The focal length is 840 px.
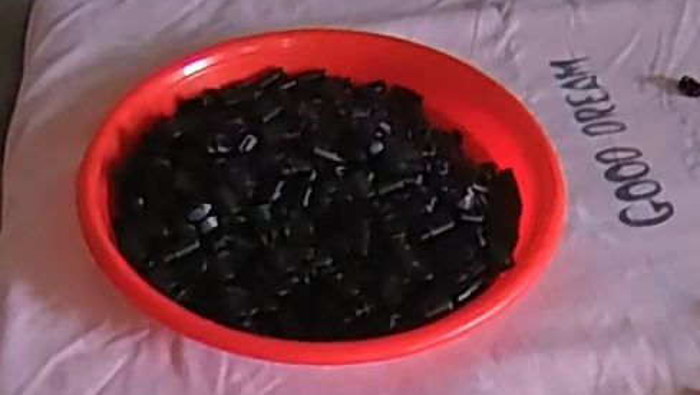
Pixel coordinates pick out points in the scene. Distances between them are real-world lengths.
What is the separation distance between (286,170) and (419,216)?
0.240 feet

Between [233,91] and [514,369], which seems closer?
[514,369]

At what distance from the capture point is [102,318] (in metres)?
0.42

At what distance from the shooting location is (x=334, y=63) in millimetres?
552

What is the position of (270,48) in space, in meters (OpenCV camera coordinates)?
(-0.051, -0.094, 0.546)

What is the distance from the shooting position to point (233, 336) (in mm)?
382

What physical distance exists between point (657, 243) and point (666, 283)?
1.19 inches

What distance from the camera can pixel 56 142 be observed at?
49.8 cm

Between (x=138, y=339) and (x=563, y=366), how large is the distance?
0.680 ft

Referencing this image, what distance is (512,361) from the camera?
0.41 metres

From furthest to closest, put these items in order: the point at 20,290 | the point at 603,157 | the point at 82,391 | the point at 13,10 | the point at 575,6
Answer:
the point at 13,10 > the point at 575,6 > the point at 603,157 > the point at 20,290 > the point at 82,391

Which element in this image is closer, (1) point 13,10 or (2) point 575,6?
(2) point 575,6

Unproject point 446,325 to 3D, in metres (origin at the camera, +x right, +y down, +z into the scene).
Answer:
(0.045, 0.060, 0.391)

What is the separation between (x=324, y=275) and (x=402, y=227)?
0.05 metres

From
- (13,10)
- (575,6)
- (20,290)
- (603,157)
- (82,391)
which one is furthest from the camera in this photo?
(13,10)

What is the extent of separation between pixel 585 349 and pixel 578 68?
233mm

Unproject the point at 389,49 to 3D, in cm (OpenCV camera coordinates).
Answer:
(2.4, -9.3, 54.8)

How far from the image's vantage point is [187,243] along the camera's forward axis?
1.375ft

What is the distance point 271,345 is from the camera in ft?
1.25

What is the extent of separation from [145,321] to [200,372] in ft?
0.14

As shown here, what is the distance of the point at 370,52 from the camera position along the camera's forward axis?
549mm

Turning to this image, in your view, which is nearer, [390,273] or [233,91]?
[390,273]

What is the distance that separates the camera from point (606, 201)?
492 mm
